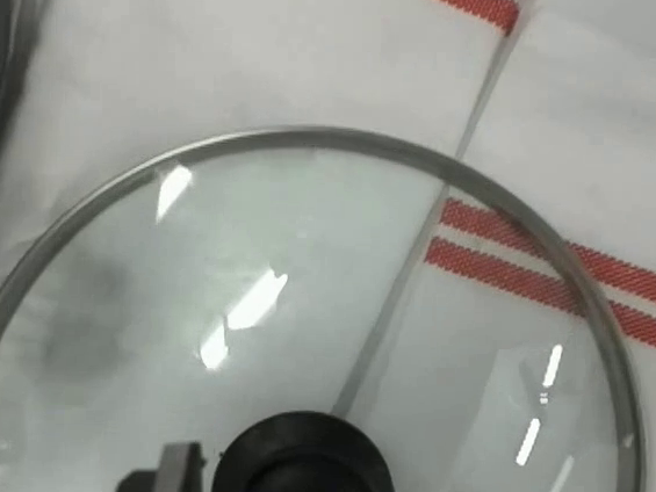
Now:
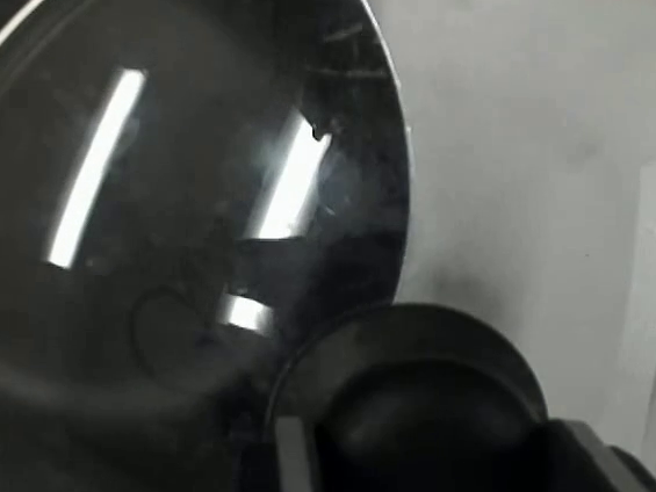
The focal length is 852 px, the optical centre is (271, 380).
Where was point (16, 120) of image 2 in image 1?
out of view
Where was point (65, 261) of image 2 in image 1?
out of view
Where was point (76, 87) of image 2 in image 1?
out of view
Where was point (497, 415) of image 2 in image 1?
moved
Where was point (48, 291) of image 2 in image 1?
out of view
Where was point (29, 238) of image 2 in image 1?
out of view
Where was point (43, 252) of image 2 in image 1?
out of view
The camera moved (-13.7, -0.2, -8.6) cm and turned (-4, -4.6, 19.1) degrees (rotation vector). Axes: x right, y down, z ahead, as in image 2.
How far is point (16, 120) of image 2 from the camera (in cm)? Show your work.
Same point in image 1: out of view, so can't triangulate
Depth by eye ≈ 20.3 cm
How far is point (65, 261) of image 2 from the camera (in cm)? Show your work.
Same point in image 1: out of view, so can't triangulate
Depth by eye ≈ 21.1 cm
